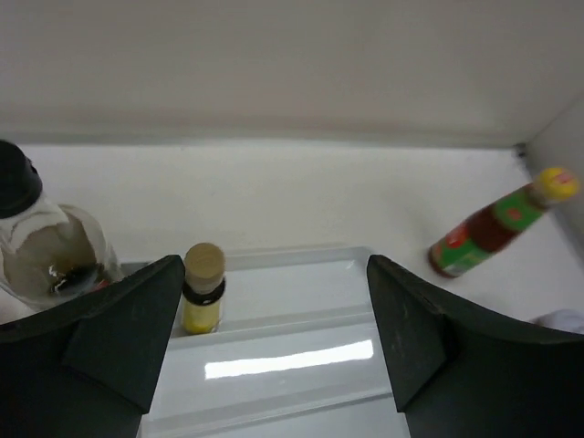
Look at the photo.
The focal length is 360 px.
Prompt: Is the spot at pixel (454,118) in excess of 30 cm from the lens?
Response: yes

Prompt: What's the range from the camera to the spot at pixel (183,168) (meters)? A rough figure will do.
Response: ~0.47 m

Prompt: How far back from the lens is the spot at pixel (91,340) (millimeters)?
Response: ~82 mm

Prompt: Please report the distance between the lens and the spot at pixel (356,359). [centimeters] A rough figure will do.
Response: ~39 cm

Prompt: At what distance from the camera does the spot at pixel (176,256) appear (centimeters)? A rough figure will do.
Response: ~15 cm

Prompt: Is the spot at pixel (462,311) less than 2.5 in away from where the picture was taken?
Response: no

